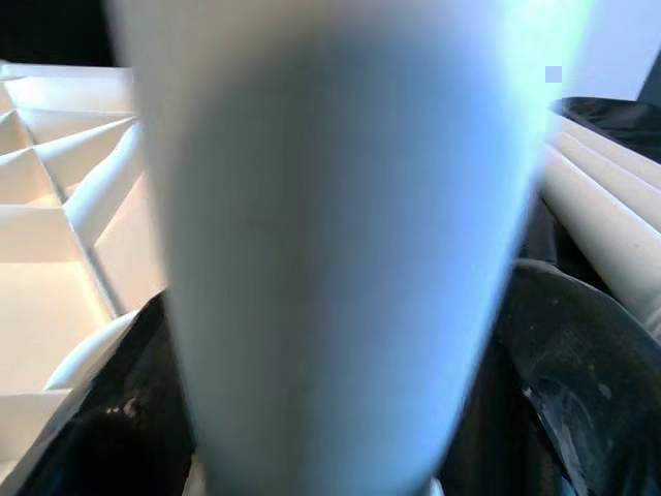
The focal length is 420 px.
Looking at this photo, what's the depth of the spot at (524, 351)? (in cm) 6 cm
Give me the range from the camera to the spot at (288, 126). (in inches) 2 in
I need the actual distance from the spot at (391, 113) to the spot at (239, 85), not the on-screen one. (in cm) 2 cm
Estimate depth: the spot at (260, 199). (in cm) 6 cm
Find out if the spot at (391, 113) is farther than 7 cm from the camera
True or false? False
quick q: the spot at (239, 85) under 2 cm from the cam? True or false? False
